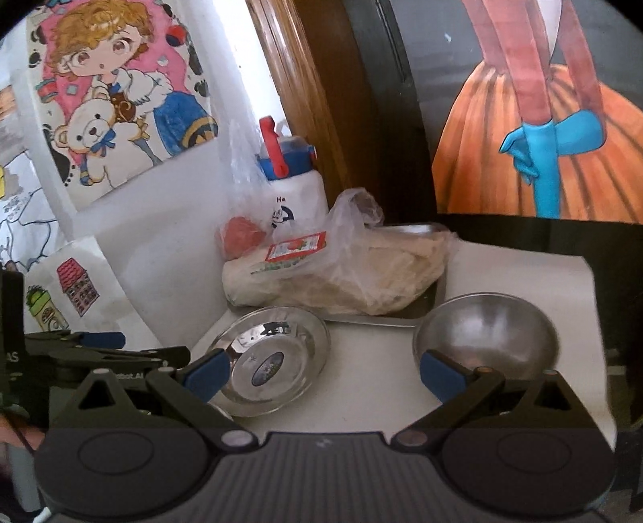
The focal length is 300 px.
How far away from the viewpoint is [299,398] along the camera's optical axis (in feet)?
0.923

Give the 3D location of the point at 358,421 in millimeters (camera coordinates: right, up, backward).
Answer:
(30, -126, -244)

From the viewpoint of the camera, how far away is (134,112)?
28.0 centimetres

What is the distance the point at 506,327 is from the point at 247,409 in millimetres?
255

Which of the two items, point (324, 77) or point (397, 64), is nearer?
point (324, 77)

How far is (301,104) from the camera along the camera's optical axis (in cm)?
41.2

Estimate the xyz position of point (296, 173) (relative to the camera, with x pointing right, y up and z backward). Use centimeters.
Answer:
(-4.1, 15.5, -41.3)

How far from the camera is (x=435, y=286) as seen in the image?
33.4 centimetres

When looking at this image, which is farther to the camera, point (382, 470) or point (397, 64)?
point (397, 64)

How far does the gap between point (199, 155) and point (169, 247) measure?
0.142 meters

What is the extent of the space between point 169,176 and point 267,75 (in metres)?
0.234

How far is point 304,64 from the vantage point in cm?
36.9

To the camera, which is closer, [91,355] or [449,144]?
[91,355]

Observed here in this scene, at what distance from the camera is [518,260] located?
13.49 inches

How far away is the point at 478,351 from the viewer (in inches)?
9.32

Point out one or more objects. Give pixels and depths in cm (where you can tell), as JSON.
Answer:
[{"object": "water bottle", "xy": [293, 189]}, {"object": "worktop", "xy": [374, 370], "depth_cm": 28.5}, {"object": "steel plate", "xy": [277, 358], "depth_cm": 33.4}, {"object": "white counter", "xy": [510, 278], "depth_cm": 32.2}]

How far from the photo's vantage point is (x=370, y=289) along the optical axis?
32.0 centimetres

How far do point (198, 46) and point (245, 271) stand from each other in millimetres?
373
